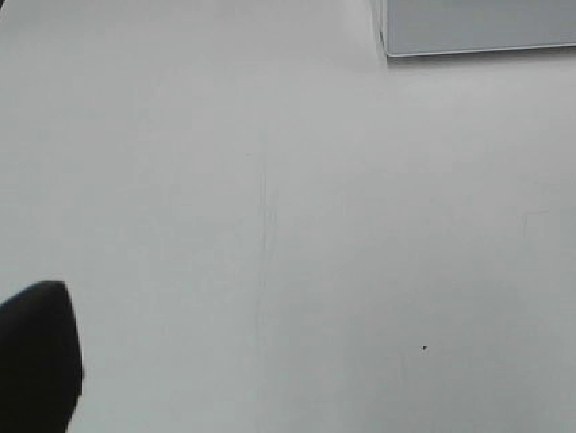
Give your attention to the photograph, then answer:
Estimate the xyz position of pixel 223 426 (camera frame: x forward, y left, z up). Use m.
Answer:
(0.368, 0.033, -0.109)

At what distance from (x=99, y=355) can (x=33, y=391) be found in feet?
0.99

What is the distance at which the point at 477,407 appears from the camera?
358mm

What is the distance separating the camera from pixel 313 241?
431 millimetres

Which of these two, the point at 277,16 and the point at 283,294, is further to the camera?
the point at 277,16

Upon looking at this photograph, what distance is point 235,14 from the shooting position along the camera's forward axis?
1.915 feet

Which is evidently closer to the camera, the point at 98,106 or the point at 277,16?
the point at 98,106

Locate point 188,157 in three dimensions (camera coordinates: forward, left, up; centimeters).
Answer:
(48.6, 7.1, 4.3)

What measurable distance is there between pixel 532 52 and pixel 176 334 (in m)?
0.34

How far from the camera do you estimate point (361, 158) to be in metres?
0.47

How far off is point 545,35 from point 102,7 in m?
0.39

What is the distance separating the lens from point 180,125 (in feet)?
1.67

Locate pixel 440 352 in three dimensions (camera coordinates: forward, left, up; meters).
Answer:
(0.377, -0.085, -0.076)

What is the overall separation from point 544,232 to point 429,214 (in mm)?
73

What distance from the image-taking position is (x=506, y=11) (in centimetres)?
47.0

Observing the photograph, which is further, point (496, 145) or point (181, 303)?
point (496, 145)

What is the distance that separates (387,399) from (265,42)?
31.7 centimetres

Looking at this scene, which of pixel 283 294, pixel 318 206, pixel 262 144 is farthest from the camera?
pixel 262 144

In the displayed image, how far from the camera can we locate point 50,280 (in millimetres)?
436

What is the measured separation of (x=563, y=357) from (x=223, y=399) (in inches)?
7.35

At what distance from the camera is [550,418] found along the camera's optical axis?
1.147 ft

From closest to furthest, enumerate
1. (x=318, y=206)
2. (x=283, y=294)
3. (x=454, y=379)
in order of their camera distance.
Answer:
(x=454, y=379), (x=283, y=294), (x=318, y=206)

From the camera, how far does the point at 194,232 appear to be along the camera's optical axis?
44.6 centimetres
